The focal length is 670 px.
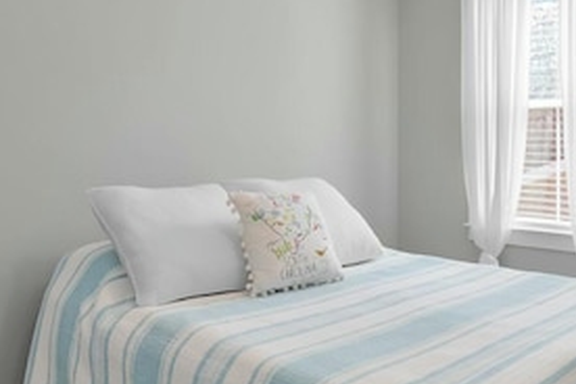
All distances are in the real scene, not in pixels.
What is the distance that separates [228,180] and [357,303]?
4.24ft

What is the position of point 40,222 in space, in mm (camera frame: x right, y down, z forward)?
(-996, 113, 2946)

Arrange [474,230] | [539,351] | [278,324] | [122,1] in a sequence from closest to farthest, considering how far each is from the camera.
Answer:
[539,351] < [278,324] < [122,1] < [474,230]

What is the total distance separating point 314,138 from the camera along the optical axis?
3983 mm

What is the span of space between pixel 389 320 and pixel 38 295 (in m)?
1.55

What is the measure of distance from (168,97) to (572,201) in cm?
219

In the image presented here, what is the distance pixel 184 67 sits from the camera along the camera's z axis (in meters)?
3.35

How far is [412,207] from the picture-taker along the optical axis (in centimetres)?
447

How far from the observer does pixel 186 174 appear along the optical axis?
3.40 m

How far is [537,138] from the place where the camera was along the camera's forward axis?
377cm

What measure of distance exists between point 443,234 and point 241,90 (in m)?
1.66

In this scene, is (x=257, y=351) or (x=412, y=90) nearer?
(x=257, y=351)

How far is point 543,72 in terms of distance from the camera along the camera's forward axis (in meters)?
3.70

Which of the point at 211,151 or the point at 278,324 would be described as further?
the point at 211,151

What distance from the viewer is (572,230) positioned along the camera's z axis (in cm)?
355

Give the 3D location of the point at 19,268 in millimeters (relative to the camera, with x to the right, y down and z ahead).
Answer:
(-1057, 294, 2909)

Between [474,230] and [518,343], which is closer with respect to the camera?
[518,343]

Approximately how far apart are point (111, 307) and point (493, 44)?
2622 mm

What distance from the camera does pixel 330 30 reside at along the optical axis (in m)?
4.02

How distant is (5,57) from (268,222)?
124 cm

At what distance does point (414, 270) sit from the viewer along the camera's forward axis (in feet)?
9.43

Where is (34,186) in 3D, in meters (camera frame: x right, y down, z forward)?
(-1.01, -0.03, 2.91)

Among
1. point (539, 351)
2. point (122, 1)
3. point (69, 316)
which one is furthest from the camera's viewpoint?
point (122, 1)
